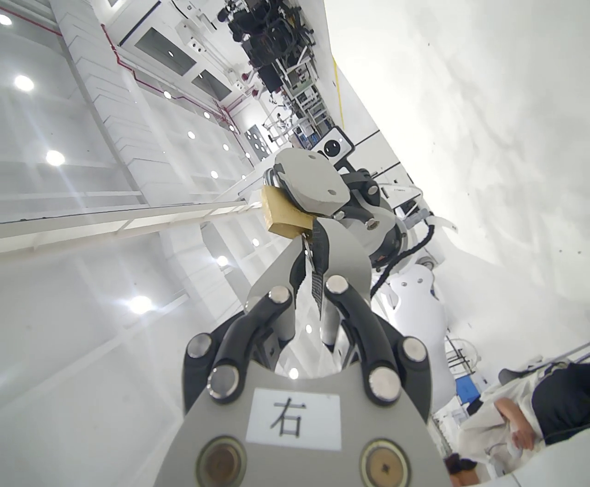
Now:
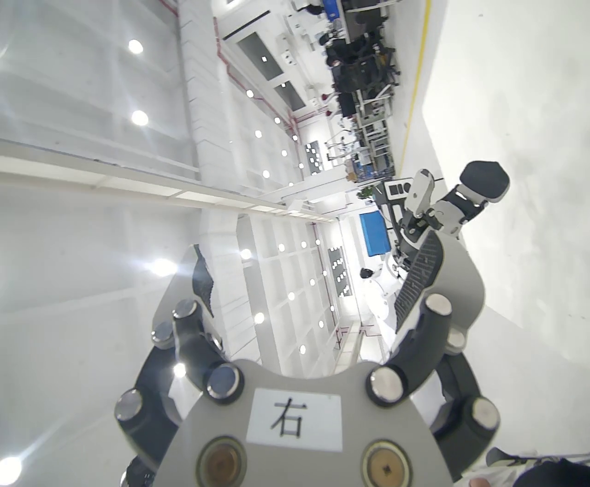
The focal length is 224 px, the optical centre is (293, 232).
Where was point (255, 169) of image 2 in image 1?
[200, 172]
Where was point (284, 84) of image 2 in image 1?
[200, 74]
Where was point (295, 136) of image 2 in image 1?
[231, 126]
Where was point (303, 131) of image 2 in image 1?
[237, 118]
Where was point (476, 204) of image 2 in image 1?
moved
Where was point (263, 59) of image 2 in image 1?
[170, 54]
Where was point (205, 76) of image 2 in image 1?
[112, 90]
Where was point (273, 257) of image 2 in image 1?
[250, 254]
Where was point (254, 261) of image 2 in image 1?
[232, 265]
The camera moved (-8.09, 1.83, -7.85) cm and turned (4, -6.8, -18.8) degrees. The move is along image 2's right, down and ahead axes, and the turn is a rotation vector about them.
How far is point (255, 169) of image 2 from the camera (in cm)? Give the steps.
In image 1: (200, 172)
Lens distortion: small
Corrected for the turn = (200, 172) rotated by (-4, 6.8, 18.8) degrees = (251, 169)
Disparity in x = 251 - 255 = -4 px, too small to triangulate
Depth ~ 637.2 cm
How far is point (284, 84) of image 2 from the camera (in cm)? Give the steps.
In image 1: (200, 74)
Lens distortion: small
Corrected for the turn = (200, 74) rotated by (-4, 6.8, 18.8) degrees = (281, 84)
Disparity in x = 281 - 284 = -3 px, too small to triangulate
Depth ~ 729.9 cm
